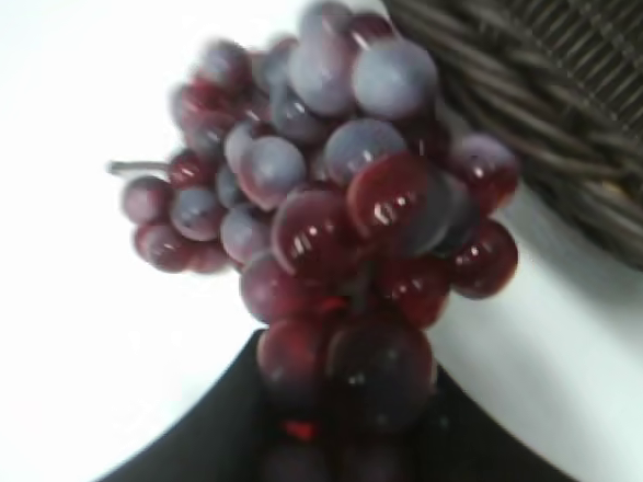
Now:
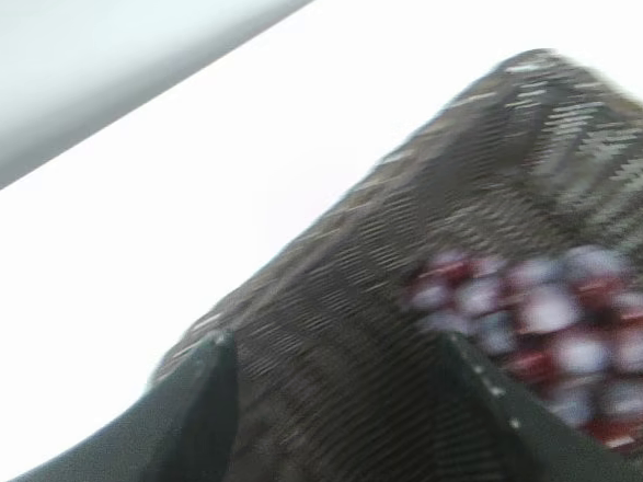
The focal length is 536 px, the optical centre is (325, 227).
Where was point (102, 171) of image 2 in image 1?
out of view
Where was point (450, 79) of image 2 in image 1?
out of view
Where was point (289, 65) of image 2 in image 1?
out of view
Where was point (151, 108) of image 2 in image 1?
out of view
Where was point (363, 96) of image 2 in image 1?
out of view
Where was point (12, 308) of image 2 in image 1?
out of view
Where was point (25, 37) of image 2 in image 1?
out of view
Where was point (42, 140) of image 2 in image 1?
out of view
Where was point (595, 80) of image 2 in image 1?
out of view
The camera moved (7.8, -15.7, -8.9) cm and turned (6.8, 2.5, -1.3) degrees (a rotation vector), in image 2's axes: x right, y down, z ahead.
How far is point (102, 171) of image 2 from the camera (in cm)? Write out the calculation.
In image 1: out of view, so can't triangulate
Depth ≈ 35.4 cm
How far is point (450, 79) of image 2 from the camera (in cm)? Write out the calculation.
In image 1: out of view, so can't triangulate
Depth ≈ 38.0 cm
